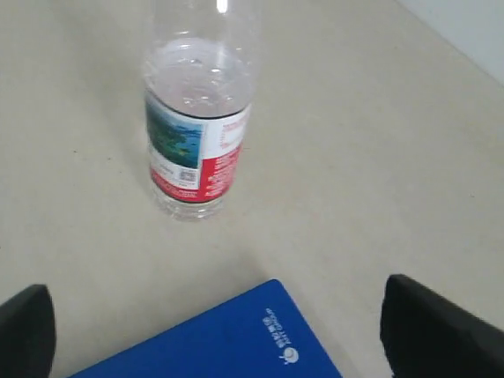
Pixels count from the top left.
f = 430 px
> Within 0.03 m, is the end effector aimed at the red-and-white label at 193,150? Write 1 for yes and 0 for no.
1
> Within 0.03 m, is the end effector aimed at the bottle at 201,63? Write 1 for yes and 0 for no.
0
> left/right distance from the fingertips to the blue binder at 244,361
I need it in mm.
Roughly 16 mm right for the blue binder at 244,361.
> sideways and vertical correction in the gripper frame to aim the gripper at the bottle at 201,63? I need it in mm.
To line the gripper up with the bottle at 201,63 in its own frame, it should move 8 mm left and 57 mm up.
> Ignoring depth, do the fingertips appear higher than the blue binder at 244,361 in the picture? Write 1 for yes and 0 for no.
1.
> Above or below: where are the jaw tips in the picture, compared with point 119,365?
In the picture, the jaw tips are above point 119,365.
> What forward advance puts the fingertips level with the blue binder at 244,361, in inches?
The blue binder at 244,361 is 4.6 in ahead.
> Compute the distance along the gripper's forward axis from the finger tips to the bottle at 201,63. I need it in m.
Looks like 0.121 m.
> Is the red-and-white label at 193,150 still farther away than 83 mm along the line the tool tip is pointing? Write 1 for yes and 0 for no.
1
